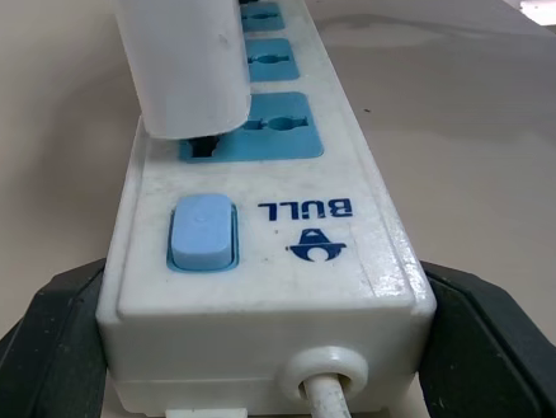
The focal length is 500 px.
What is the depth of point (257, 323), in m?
0.083
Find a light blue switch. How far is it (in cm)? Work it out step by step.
Location: (202, 240)
Endpoints: (170, 233), (232, 233)
Size in the image = 232 − 170 = 62 px
Actual size ≈ 1.1 cm
Depth = focal length × actual size ÷ size in the image = 500 × 1.1 ÷ 62 = 8.9 cm
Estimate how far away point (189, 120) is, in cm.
10.1
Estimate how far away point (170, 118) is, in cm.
10.1
